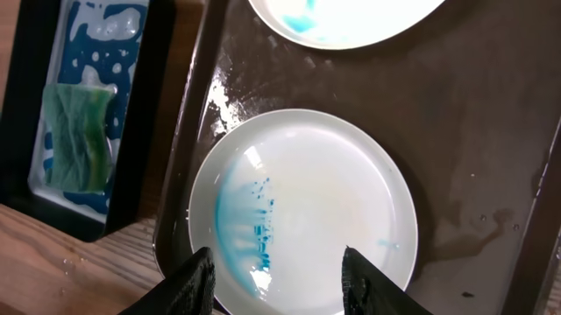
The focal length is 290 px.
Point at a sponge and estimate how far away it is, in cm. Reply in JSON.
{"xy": [79, 136], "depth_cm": 29.6}
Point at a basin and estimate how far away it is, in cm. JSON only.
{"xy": [26, 105], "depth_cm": 33.3}
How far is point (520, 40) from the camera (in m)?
0.20
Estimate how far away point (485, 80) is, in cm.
20.1
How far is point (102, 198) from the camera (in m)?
0.31
